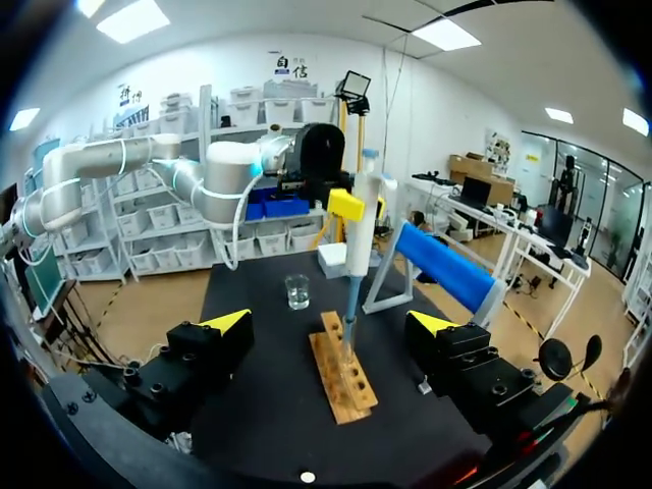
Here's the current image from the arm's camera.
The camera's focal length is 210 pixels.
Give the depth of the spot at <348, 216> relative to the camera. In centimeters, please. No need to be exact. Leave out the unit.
22
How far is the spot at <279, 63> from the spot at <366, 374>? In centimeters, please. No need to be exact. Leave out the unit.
267
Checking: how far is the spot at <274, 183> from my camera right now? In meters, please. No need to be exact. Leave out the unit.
2.36
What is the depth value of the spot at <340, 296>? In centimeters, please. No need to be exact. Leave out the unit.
64
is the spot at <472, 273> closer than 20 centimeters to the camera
no
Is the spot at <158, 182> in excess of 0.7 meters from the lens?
yes
